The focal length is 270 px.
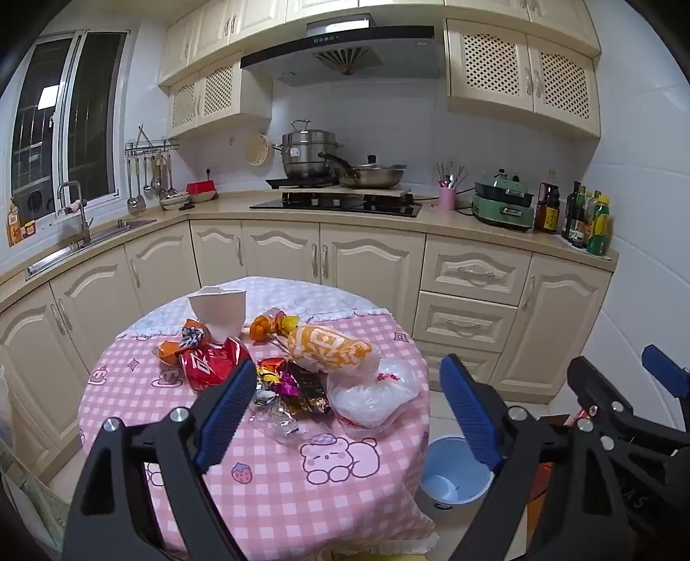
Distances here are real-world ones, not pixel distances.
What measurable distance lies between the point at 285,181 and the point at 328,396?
1104mm

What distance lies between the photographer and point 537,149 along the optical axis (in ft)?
3.295

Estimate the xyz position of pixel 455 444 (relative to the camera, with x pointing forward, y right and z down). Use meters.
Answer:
(0.687, 0.344, 0.495)

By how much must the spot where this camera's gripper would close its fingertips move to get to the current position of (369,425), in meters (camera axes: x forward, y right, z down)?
(0.120, 0.024, 0.108)

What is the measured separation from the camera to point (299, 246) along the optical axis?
1.083 metres

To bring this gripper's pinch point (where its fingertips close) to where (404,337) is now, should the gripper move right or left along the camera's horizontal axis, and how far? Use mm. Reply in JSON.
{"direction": "right", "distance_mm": 94}

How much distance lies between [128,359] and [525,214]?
124.4 centimetres

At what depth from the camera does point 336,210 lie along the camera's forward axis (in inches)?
40.40

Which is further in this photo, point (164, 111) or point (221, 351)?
point (164, 111)

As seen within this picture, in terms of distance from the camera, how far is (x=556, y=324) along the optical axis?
0.823m

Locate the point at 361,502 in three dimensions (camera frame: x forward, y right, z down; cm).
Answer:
(18.6, 1.3, 19.7)

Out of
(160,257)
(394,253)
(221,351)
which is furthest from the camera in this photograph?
(160,257)

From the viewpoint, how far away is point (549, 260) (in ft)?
2.459

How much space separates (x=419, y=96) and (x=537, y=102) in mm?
645

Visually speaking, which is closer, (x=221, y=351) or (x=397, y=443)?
(x=397, y=443)

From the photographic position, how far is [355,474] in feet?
0.706

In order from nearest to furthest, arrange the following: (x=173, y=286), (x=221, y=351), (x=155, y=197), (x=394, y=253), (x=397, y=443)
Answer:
(x=397, y=443), (x=221, y=351), (x=394, y=253), (x=173, y=286), (x=155, y=197)

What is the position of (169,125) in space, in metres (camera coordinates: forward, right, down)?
(1.343, -1.302, -1.197)

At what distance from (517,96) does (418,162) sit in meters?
0.662

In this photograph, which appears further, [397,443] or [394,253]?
[394,253]

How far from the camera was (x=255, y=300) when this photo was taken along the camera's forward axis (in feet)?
1.744

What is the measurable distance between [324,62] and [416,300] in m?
1.223

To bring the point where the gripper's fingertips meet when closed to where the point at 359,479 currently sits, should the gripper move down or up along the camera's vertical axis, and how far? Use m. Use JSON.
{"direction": "down", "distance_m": 0.151}

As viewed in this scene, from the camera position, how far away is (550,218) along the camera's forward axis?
89.4 cm

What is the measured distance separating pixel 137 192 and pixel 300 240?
133.9cm

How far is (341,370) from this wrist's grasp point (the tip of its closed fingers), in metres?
0.160

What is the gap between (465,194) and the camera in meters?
1.229
